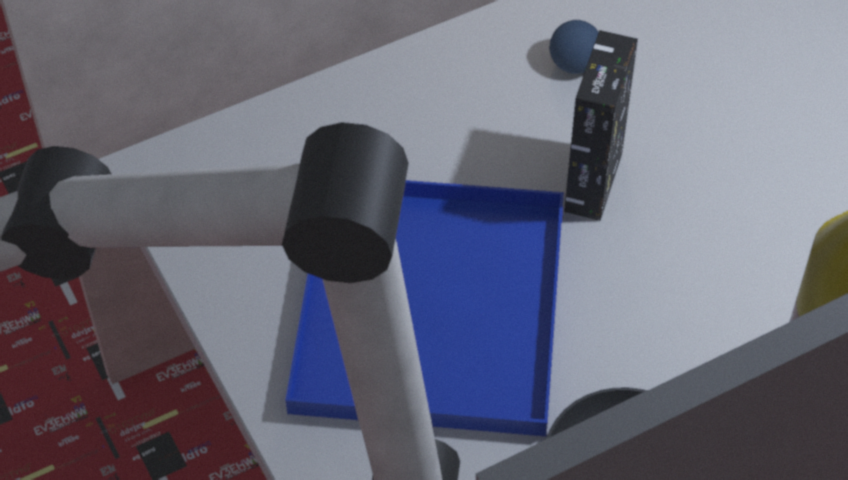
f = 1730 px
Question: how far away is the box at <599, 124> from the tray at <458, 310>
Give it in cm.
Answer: 22 cm

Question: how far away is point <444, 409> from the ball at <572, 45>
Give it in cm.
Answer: 43 cm

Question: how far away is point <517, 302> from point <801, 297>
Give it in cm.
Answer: 31 cm

